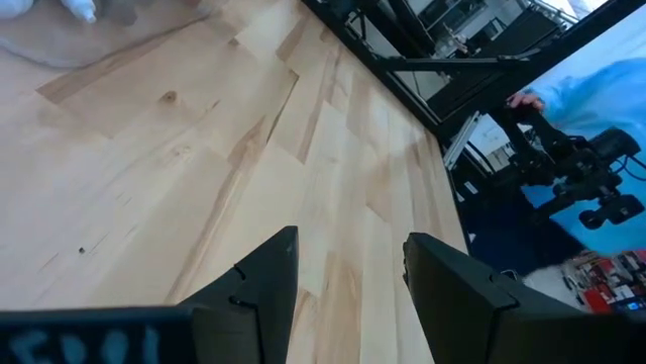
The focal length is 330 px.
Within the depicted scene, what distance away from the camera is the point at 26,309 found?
0.11 m

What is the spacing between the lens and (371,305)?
0.24 metres

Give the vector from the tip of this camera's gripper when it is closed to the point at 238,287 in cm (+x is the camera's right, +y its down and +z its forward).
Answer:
(-2.7, 0.1, -4.5)

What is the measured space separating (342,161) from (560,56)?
47.2 cm

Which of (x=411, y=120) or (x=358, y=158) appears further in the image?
(x=411, y=120)

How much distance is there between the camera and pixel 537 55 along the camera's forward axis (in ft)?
1.80

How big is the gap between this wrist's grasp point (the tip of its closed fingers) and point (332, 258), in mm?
128

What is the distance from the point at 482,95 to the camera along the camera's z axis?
1.987 feet

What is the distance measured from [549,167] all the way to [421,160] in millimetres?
311

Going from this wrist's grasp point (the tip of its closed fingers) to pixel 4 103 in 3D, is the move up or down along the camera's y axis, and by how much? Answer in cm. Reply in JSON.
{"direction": "up", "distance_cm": 5.4}

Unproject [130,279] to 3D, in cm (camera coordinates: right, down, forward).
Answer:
(-8.3, 4.0, 13.9)

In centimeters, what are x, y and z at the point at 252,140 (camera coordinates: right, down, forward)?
(-5.3, -3.4, 23.9)

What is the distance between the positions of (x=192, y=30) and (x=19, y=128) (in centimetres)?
15.4

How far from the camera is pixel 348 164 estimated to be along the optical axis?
31.8 cm

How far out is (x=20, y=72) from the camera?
0.492 feet

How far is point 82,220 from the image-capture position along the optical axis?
0.449 feet

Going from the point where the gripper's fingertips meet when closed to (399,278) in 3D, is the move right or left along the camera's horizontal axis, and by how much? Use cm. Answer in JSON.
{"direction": "right", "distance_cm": 5.3}

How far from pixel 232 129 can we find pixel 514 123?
0.63 meters

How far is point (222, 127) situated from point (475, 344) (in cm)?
20.0

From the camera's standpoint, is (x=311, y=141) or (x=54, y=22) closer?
(x=54, y=22)

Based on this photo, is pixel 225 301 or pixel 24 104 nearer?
pixel 225 301

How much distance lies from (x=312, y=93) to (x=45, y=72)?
22.5cm

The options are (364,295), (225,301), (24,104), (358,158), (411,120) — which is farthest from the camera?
(411,120)

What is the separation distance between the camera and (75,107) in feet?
0.52

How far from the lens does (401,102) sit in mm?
586

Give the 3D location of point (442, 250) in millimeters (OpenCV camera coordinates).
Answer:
(31, 17, 88)

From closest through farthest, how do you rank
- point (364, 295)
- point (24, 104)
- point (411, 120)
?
point (24, 104), point (364, 295), point (411, 120)
